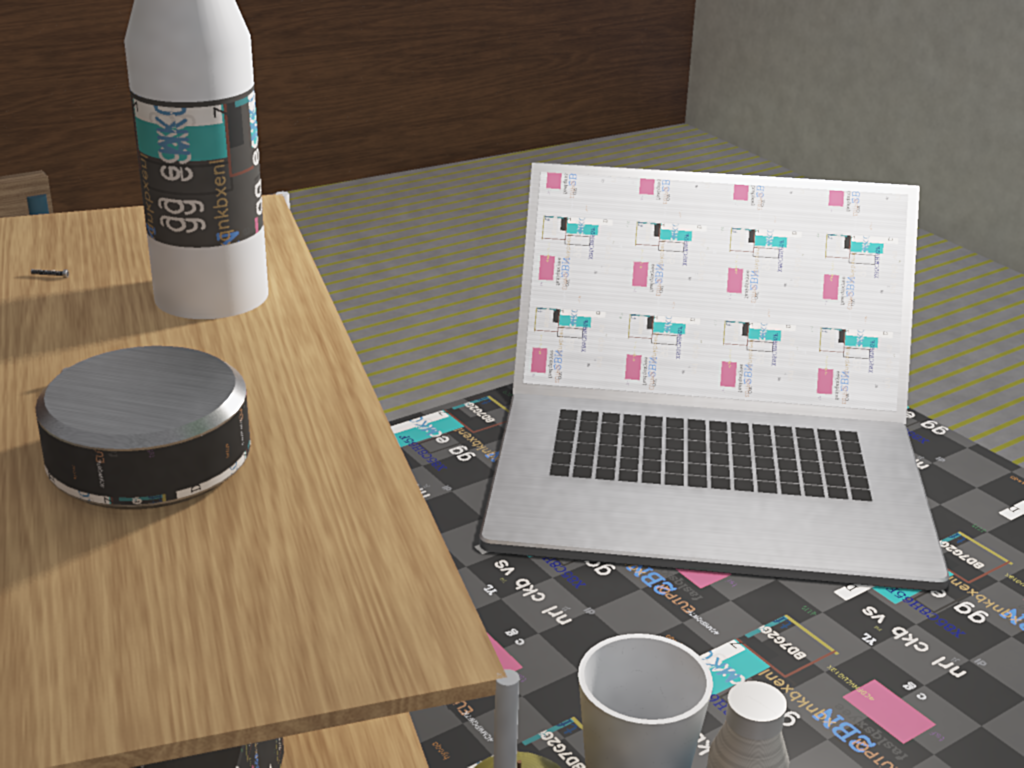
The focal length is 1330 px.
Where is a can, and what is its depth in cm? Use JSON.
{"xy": [143, 427], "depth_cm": 52.3}
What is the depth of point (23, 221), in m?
0.80
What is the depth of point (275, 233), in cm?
79.4
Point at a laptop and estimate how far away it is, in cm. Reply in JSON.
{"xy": [716, 379], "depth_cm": 120.7}
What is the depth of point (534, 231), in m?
1.24
